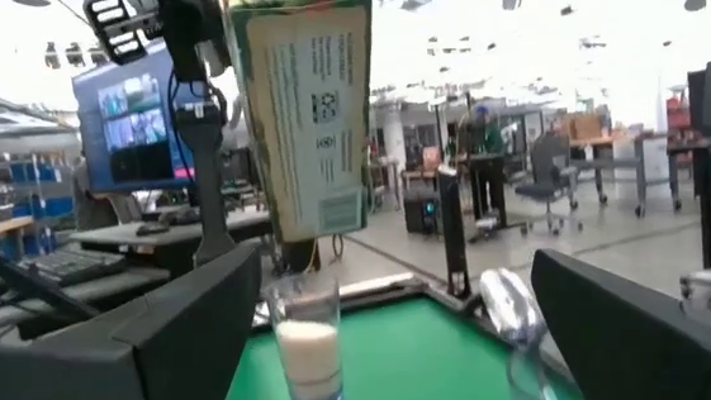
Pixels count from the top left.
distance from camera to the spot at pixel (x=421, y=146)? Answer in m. approximately 5.79m
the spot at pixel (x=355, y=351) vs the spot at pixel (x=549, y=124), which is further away the spot at pixel (x=549, y=124)
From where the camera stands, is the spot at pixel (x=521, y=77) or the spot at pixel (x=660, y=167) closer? the spot at pixel (x=660, y=167)
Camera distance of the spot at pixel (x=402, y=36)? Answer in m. approximately 5.79m
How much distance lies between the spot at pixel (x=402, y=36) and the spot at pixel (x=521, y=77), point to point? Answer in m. approximately 1.74m
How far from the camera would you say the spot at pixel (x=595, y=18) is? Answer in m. approximately 5.07m
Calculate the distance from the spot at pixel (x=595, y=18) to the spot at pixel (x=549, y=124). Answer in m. approximately 1.40m
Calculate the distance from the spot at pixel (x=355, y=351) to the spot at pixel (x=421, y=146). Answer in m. approximately 5.32m
